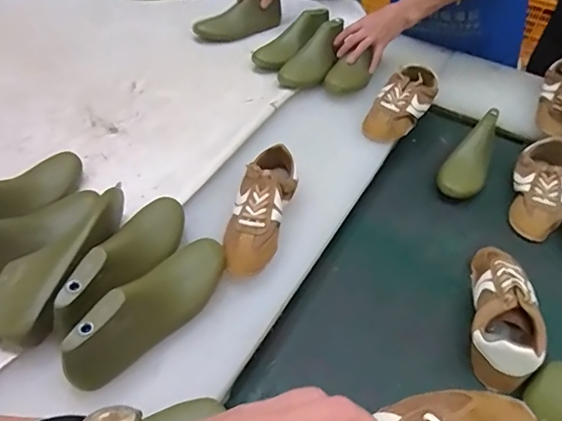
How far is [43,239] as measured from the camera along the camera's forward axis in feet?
2.257

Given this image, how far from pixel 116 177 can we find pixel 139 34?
2.179ft

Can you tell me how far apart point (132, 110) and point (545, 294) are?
2.678 ft

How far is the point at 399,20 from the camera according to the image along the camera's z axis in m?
1.080

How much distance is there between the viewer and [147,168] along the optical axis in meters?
0.827

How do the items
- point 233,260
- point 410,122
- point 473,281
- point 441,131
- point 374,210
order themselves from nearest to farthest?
point 233,260 → point 473,281 → point 374,210 → point 410,122 → point 441,131

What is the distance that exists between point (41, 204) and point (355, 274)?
1.618 ft

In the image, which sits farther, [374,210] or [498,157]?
[498,157]

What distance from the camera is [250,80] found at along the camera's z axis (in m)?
1.062

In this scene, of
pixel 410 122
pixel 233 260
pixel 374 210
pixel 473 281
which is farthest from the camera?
pixel 410 122

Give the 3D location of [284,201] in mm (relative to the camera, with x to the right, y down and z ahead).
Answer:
(6, -14, 780)

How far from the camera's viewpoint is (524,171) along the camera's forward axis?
956 mm

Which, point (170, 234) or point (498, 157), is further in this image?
point (498, 157)

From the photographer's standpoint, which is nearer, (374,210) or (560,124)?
(374,210)

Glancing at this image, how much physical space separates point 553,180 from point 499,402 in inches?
28.70

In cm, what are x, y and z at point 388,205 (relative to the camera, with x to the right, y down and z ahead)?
(19.4, -0.8, 89.1)

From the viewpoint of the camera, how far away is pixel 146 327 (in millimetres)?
566

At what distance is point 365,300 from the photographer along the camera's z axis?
2.484 ft

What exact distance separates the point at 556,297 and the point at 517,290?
0.505 feet

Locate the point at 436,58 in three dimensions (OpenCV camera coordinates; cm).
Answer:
(38.9, -38.1, 123.8)

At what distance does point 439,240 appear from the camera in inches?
33.91

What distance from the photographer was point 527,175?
3.096 ft

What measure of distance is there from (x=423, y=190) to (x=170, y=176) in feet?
1.568
